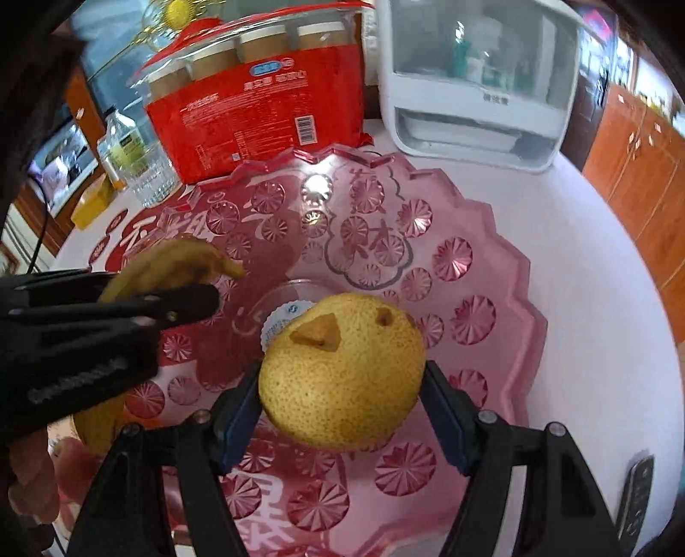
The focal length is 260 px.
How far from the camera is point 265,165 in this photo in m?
0.198

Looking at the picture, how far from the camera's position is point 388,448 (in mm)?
109

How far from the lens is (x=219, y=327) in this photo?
0.192 m

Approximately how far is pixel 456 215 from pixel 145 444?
196 mm

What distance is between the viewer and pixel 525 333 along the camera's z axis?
99mm

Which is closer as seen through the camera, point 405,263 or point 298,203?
point 405,263

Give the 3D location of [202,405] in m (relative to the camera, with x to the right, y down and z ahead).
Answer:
(-0.104, 0.081, 0.160)

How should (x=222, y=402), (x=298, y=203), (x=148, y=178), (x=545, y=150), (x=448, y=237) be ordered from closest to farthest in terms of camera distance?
(x=222, y=402) → (x=448, y=237) → (x=298, y=203) → (x=545, y=150) → (x=148, y=178)

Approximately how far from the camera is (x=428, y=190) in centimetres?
16.7

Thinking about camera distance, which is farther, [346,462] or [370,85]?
[370,85]

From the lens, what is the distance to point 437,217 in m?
0.164

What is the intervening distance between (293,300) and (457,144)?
288 millimetres

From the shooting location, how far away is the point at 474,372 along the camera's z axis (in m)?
0.111

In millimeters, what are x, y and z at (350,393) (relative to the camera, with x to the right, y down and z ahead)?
(2, 31, 80)

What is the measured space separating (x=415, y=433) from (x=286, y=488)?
9.0cm

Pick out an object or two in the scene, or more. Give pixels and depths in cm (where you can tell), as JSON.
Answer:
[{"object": "pink cut-glass fruit dish", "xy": [505, 274]}, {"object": "yellow pear", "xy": [343, 377], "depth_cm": 8.2}, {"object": "white appliance", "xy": [471, 85]}]

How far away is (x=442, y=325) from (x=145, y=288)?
161mm

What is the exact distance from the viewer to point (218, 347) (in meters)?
0.184
